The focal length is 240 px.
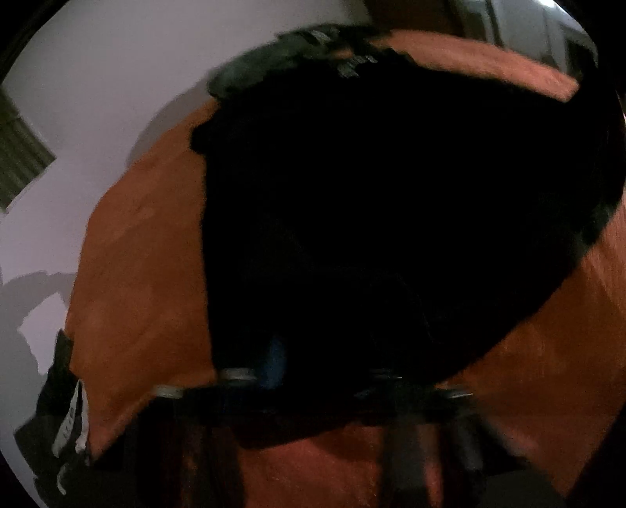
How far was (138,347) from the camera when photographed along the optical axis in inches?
9.52

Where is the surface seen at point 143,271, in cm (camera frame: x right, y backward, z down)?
(-26.5, -31.8, 1.3)

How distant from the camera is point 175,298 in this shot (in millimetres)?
251

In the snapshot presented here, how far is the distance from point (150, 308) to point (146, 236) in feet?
0.592

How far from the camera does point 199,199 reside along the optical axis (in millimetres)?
340

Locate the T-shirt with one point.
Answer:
(391, 215)

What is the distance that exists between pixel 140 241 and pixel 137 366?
9.82 inches

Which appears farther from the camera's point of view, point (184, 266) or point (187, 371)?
point (184, 266)

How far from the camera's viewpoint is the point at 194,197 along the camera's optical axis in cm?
35.1

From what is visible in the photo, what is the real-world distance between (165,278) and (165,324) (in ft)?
0.234

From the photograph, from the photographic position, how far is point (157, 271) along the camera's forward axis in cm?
29.7

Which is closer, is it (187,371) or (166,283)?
(187,371)

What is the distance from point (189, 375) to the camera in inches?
7.64

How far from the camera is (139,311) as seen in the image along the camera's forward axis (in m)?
0.274

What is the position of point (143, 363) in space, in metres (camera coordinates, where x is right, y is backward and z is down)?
(-0.205, -0.226, 0.123)

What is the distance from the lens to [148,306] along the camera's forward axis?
0.270 meters

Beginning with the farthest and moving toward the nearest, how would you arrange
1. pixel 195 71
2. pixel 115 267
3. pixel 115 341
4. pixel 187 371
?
pixel 195 71
pixel 115 267
pixel 115 341
pixel 187 371

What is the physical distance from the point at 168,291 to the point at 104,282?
0.998 feet
